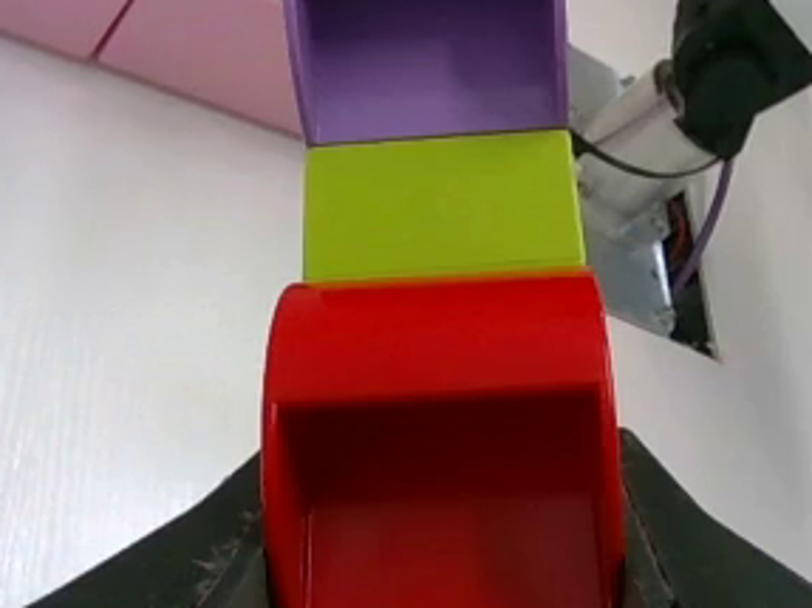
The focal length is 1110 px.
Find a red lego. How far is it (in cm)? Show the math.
Location: (442, 468)
Endpoints: (264, 491), (617, 473)
Apparent size = sqrt((617 - 264)^2 + (491 - 473)^2) = 353 px
Physical size: about 3.5 cm
Distance = focal length * physical size / apparent size = 1110 * 3.5 / 353 = 11.0 cm
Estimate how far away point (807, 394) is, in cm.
70.9
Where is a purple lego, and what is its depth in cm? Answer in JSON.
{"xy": [425, 1], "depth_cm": 13.3}
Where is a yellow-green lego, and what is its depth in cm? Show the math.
Location: (442, 205)
Endpoints: (306, 214), (574, 200)
Apparent size = sqrt((574 - 306)^2 + (214 - 200)^2) = 268 px
Physical size: about 3.1 cm
Distance = focal length * physical size / apparent size = 1110 * 3.1 / 268 = 12.8 cm
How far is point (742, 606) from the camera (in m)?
0.084
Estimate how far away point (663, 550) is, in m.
0.097
